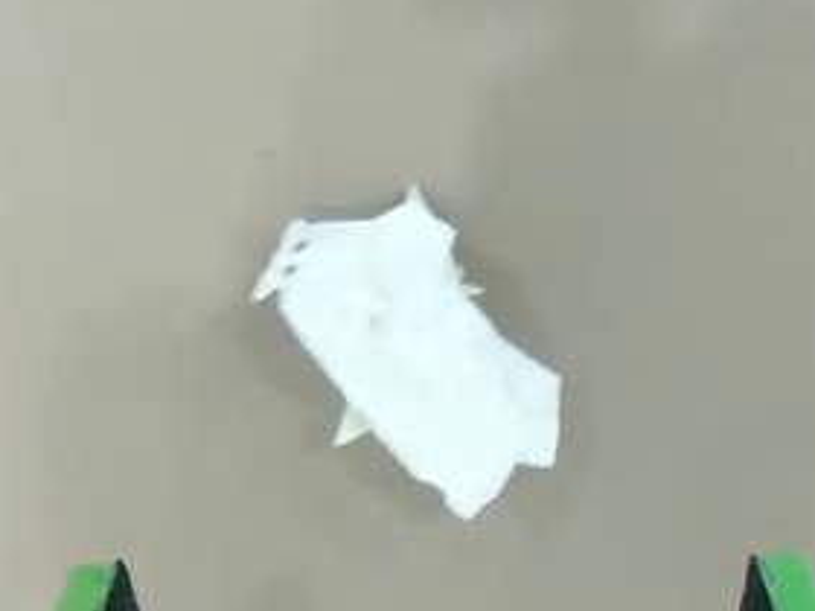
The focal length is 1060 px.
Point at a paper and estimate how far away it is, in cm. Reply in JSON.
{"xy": [374, 301], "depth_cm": 26.4}
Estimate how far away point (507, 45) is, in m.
0.268
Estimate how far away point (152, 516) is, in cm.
30.7
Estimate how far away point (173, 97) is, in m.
0.272
